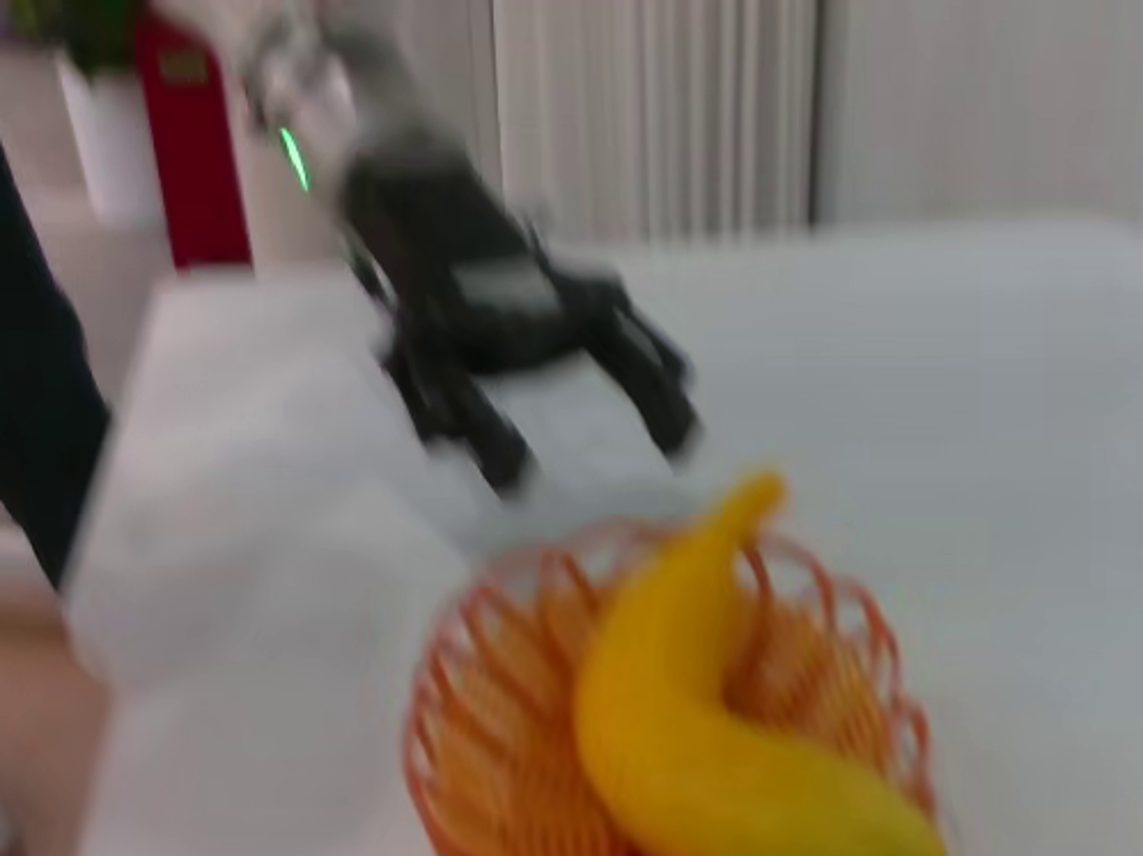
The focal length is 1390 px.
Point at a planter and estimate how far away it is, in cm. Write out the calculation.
Position in the image: (106, 104)
Edge pixels: (99, 77), (135, 226)
Apparent span = √((135 - 99)² + (226 - 77)²) = 153 px
Actual span ≈ 33.6 cm
Distance from the camera = focal length · actual span / apparent span = 1390 · 33.6 / 153 = 305.3 cm
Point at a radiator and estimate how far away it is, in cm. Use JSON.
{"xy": [657, 115], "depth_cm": 191.2}
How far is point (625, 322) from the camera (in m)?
0.51
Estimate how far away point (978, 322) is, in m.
0.71
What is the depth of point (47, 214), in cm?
345.9
